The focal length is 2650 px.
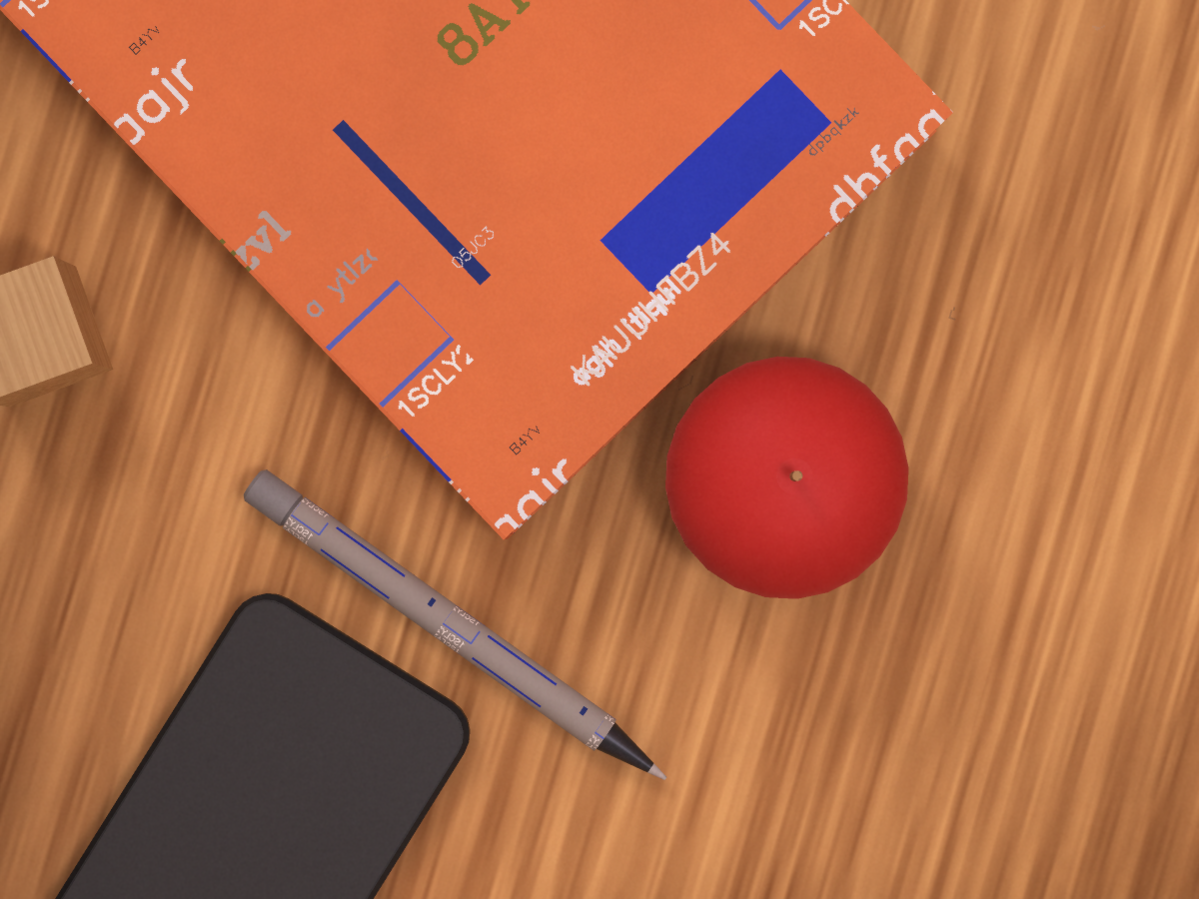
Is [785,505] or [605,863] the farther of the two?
[605,863]

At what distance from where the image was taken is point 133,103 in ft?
2.263

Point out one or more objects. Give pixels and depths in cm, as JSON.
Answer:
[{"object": "pen", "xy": [444, 619], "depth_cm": 71.1}]

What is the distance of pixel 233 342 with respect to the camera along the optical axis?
0.723m

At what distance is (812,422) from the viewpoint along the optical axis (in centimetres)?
66.6

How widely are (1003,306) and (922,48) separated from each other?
7.4 cm

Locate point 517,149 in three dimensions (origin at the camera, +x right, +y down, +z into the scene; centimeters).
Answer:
(-2.1, -7.8, 69.0)

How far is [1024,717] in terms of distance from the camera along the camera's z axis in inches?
28.37

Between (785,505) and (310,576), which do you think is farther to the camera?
(310,576)

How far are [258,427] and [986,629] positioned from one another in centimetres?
20.6

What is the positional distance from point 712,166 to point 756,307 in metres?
0.050

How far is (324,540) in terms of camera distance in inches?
28.01

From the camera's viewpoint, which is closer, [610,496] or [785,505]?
[785,505]

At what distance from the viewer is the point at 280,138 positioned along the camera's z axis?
0.690 m

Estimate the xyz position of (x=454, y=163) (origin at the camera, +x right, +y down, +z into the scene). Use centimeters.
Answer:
(-3.8, -7.5, 69.0)

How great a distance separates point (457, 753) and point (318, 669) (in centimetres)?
4.4

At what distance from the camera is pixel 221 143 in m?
0.690

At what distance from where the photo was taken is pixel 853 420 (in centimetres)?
67.0
